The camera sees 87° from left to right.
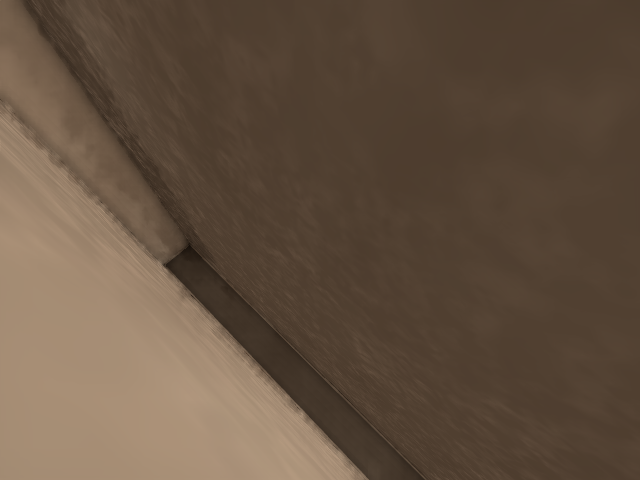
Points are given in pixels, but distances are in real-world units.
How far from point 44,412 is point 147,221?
1.638 metres

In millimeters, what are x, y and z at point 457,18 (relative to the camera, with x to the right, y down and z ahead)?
(64, -103, 156)

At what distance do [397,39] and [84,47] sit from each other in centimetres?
73.8

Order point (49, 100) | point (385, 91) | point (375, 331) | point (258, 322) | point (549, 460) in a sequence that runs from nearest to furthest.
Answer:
point (385, 91), point (549, 460), point (375, 331), point (49, 100), point (258, 322)

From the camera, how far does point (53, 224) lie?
9.9cm

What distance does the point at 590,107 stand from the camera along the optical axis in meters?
0.142

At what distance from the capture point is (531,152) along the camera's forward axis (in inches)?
6.82

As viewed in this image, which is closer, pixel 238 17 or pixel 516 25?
pixel 516 25

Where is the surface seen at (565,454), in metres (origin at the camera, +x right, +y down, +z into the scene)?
(0.274, 0.240, 0.374)

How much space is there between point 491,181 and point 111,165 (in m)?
1.298

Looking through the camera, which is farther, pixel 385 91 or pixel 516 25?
pixel 385 91

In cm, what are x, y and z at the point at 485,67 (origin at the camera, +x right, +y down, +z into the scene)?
(8.0, -8.3, 16.1)

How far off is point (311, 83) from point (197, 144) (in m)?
0.365

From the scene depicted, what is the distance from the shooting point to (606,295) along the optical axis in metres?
0.199

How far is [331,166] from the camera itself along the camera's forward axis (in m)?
0.316

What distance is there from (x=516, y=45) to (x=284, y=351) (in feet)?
5.300

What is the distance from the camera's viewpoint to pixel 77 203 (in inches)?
9.52

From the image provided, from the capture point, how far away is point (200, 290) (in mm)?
1729

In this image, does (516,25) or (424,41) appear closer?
(516,25)

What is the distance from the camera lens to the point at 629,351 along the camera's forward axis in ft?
0.705

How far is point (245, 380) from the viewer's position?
0.238 m

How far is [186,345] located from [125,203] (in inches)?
55.44

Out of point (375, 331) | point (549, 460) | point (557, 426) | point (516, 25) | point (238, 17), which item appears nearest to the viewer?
point (516, 25)
